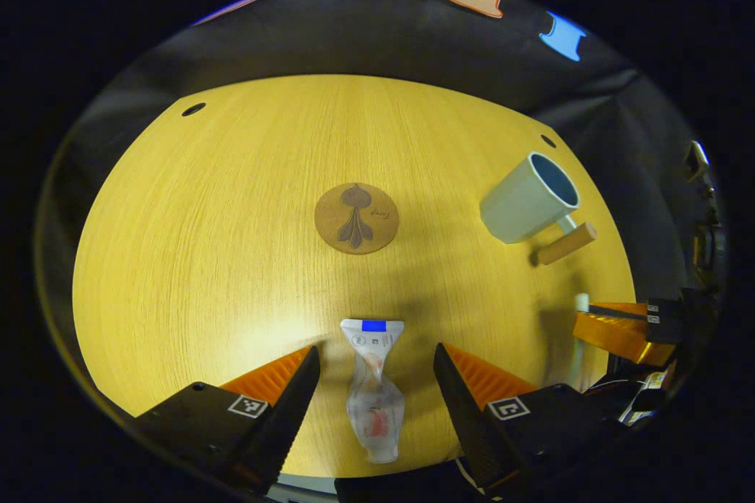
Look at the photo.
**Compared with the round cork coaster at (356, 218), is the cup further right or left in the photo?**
right

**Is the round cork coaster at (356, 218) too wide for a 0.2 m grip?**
no

